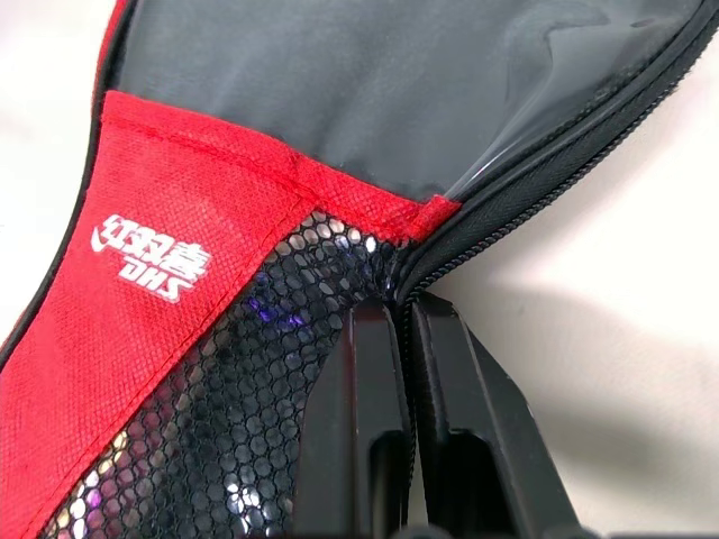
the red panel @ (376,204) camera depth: 9.6 cm.
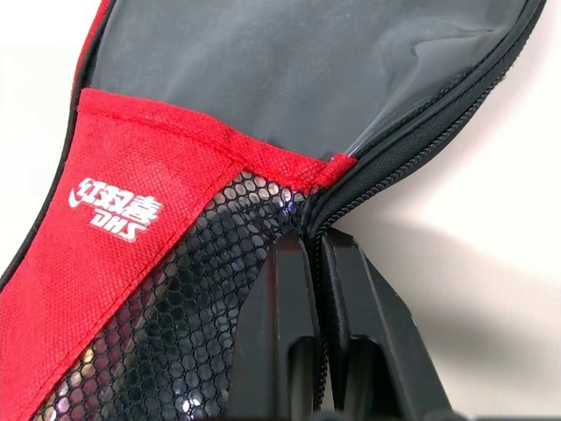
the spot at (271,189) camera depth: 10.0 cm.
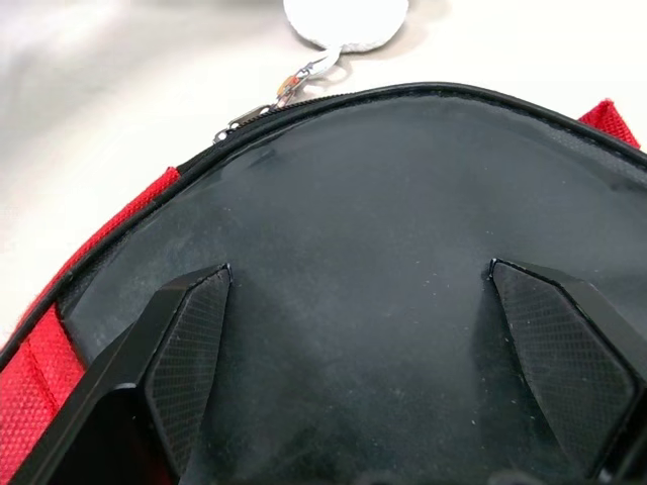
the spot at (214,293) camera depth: 9.1 cm.
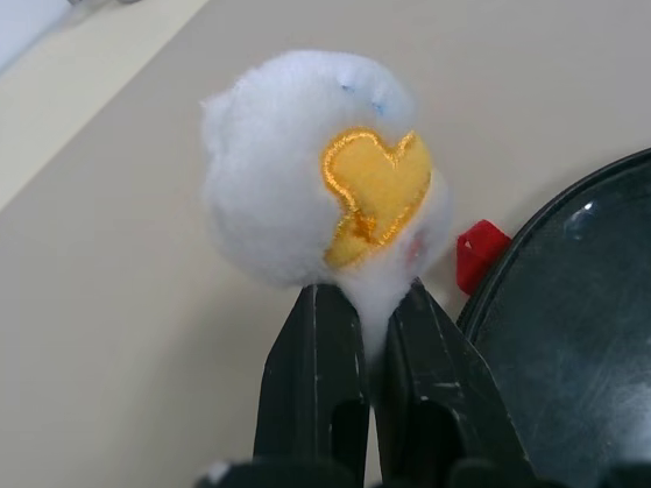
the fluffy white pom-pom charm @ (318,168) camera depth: 7.6 cm.
